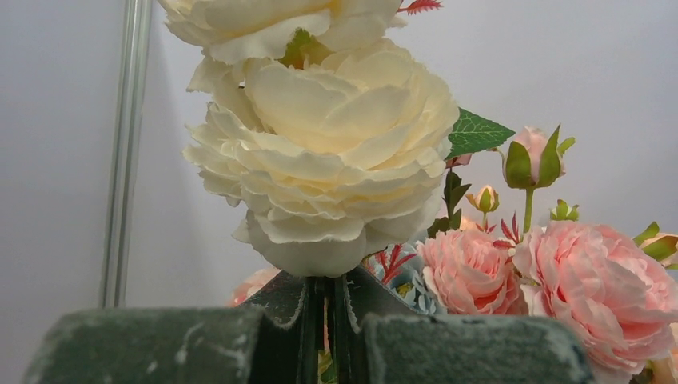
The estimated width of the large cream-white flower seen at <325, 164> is 6 centimeters.
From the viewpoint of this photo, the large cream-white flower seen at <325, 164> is 7 centimeters away.
